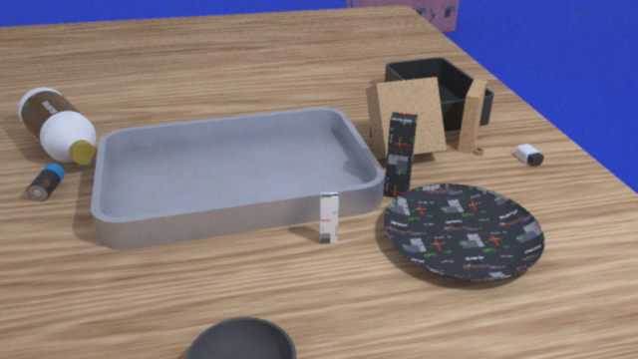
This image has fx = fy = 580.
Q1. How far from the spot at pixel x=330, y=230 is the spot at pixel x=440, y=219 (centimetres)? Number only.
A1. 13.7

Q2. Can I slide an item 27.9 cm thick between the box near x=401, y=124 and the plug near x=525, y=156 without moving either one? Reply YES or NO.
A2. NO

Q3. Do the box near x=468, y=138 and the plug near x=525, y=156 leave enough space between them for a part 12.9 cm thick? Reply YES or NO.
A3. NO

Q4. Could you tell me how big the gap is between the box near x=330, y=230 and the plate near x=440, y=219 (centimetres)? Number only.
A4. 5.3

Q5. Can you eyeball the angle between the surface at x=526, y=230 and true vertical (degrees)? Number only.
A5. 64

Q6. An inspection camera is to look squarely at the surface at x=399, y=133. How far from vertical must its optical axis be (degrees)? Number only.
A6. 90

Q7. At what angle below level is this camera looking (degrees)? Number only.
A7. 32

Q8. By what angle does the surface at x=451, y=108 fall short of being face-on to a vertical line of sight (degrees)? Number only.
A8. 89

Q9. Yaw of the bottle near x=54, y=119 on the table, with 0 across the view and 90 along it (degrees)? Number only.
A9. 51

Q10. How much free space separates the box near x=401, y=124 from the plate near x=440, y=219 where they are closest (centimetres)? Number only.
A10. 0.5

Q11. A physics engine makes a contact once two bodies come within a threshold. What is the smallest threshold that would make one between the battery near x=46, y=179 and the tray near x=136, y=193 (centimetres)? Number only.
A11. 4.5

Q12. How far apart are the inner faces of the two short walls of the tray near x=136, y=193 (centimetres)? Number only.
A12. 32.6

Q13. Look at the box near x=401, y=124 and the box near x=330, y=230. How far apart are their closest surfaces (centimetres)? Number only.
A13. 10.6

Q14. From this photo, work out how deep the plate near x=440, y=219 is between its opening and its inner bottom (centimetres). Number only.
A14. 1.4

